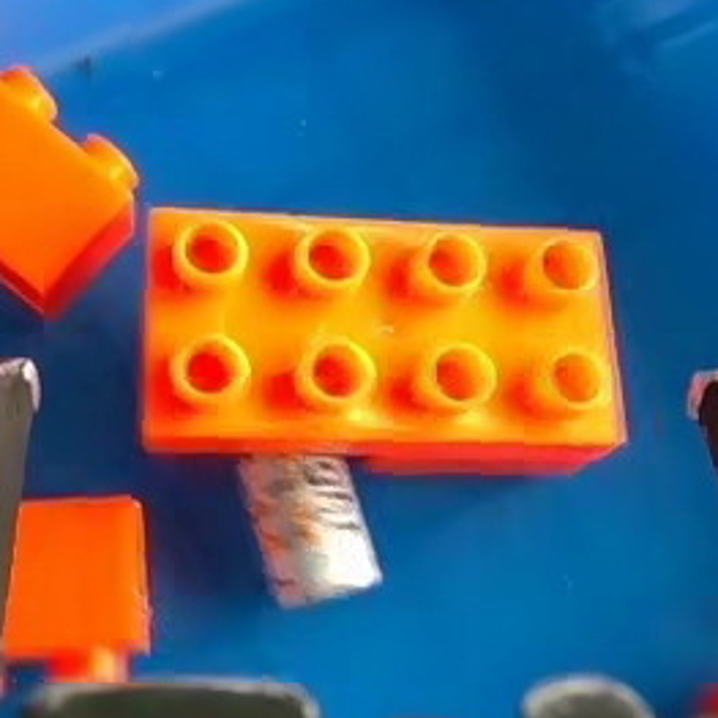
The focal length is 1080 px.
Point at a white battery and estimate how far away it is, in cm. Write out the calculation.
Location: (301, 500)
Edges: (290, 458), (330, 597)
Size in pixels = sqrt((330 - 290)^2 + (597 - 458)^2) = 145 px
Actual size ≈ 1.8 cm
Distance from the camera = focal length * actual size / size in pixels = 1080 * 1.8 / 145 = 13.4 cm
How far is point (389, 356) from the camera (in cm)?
13.5
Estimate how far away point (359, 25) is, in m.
0.170
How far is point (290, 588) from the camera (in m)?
0.138
